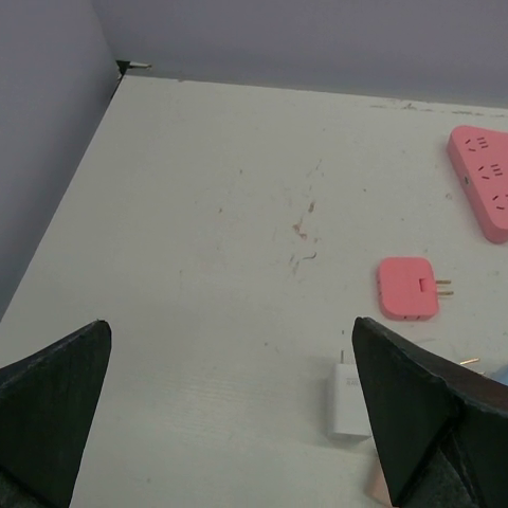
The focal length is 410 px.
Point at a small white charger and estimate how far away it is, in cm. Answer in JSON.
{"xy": [348, 422], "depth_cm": 32.1}
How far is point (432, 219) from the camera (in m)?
0.468
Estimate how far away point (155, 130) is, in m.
0.560
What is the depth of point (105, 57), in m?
0.629
